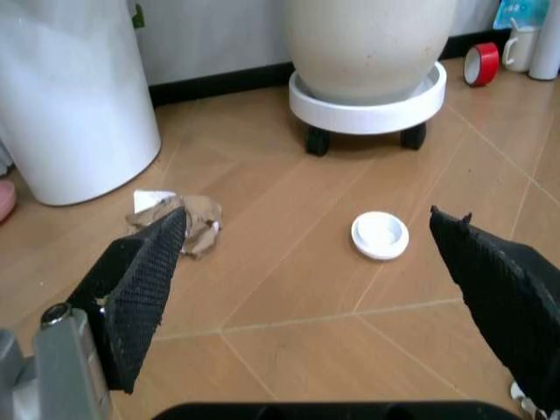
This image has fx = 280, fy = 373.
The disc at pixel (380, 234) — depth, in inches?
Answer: Roughly 19.3 inches
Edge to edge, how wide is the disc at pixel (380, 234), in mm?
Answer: Roughly 96 millimetres
